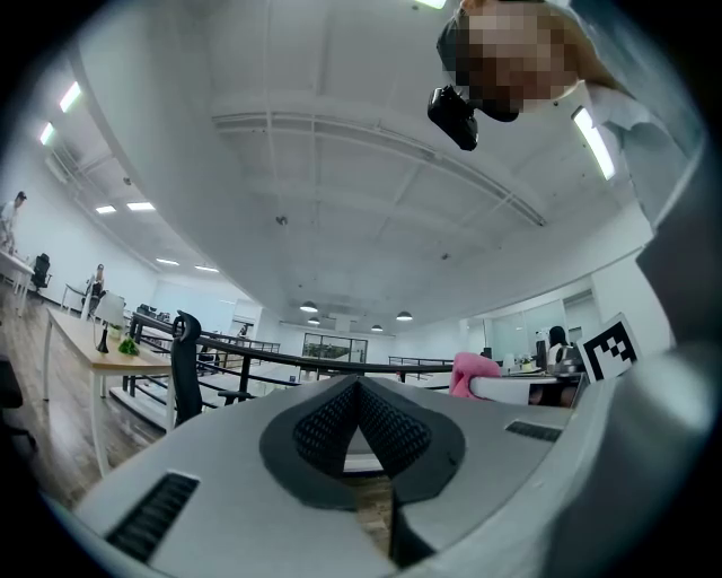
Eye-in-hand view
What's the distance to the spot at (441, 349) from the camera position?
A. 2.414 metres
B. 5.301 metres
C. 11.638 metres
B

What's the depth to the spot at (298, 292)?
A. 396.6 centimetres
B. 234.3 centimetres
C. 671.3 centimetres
C

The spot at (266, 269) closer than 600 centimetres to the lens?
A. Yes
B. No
A

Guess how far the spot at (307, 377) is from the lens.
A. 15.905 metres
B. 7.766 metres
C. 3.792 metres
B

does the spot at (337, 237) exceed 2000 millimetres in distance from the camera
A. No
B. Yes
B

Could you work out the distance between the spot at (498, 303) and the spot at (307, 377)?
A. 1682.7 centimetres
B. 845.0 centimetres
B

